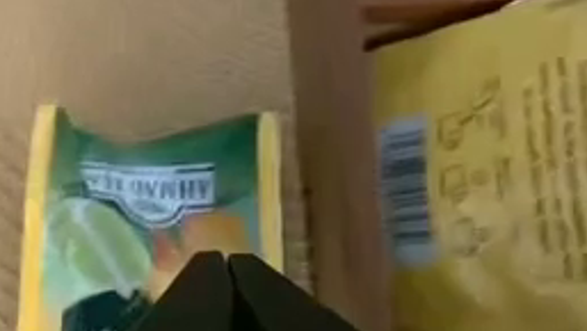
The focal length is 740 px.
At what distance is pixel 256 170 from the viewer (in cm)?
17.0

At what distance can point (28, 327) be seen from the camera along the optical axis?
16.8cm

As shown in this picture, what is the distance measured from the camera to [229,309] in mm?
86

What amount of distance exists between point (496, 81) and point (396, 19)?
0.082 ft

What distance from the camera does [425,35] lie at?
0.523 ft

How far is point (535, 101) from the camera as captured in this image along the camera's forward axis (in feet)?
0.469

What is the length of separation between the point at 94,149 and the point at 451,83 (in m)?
0.081

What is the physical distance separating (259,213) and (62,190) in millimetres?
46

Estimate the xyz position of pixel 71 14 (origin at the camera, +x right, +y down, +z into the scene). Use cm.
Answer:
(-5.8, -4.0, 19.0)

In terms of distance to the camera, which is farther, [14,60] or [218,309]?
[14,60]

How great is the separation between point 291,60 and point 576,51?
75 mm

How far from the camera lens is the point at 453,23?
16.0cm

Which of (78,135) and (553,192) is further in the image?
(78,135)

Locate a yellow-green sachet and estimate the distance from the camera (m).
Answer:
(124, 254), 0.169 m

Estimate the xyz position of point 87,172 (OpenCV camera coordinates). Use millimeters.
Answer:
(-49, 2, 171)

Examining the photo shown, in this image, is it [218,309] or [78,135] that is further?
[78,135]

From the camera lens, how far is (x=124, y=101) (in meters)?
0.189

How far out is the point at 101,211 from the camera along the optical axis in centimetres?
17.0
